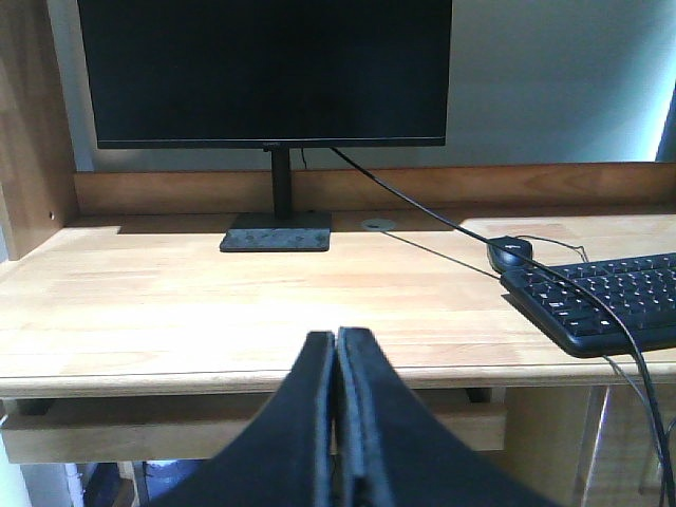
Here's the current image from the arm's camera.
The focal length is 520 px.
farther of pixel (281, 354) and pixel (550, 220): Pixel (550, 220).
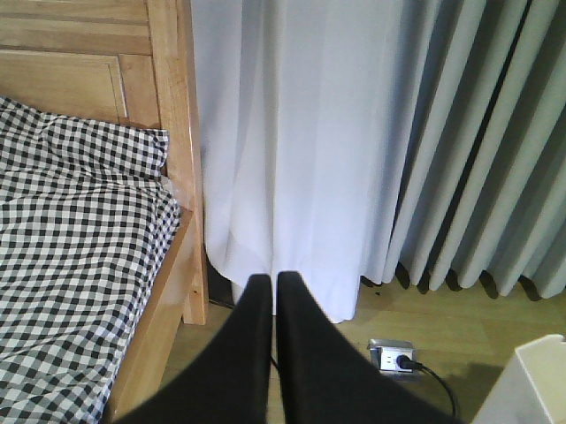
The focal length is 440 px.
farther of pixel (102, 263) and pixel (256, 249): Pixel (256, 249).
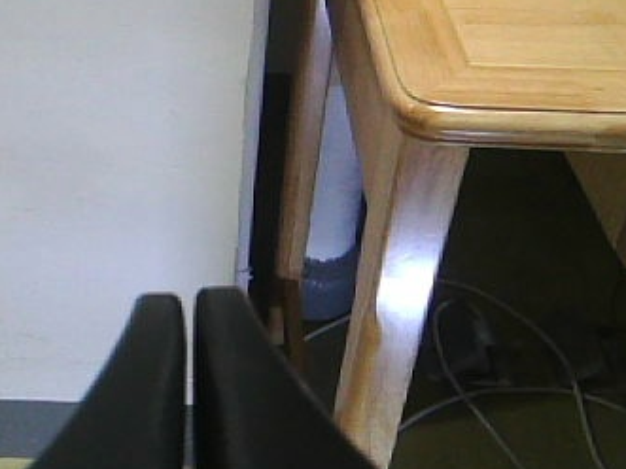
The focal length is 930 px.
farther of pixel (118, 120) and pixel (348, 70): Pixel (118, 120).
